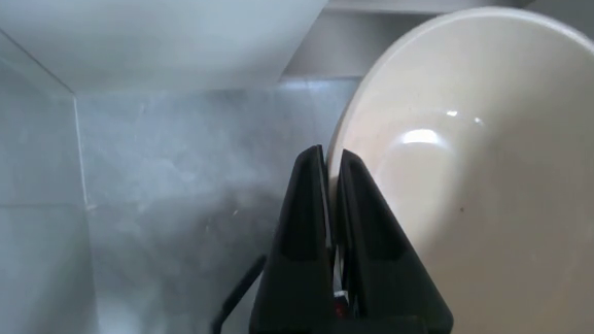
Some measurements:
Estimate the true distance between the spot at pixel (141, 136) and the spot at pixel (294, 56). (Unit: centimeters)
Looks like 39.9 centimeters.
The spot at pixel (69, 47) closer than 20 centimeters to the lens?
Nope.
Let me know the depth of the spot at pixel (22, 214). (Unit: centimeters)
That's 47.8 centimeters.
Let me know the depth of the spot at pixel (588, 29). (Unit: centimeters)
Estimated at 51.4 centimeters.
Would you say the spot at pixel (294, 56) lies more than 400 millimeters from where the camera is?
Yep.
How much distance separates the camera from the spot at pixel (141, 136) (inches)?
30.8 inches.
